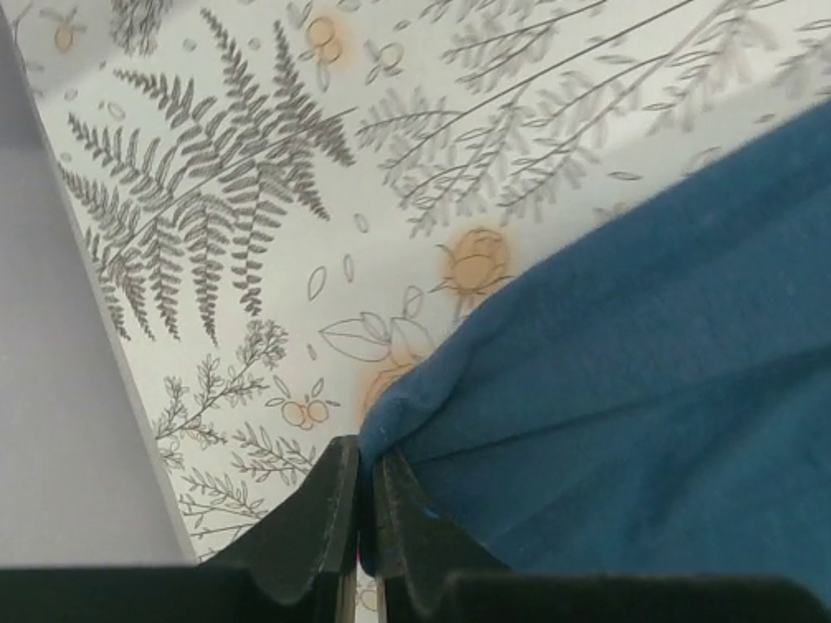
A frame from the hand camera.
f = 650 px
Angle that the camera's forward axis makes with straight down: 23 degrees
